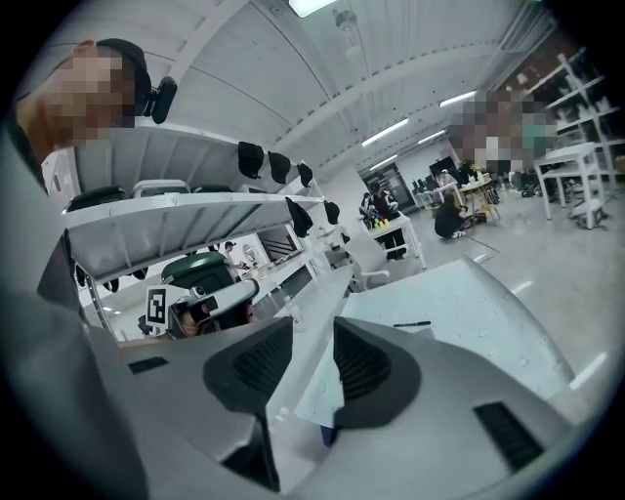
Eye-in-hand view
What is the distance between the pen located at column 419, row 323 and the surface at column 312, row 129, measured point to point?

That's roughly 9.2 ft.

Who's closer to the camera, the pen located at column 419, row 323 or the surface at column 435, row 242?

The pen located at column 419, row 323 is closer.

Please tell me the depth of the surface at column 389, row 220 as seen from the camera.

I'd estimate 7.7 ft.

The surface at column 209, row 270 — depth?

Close to 1.7 ft.

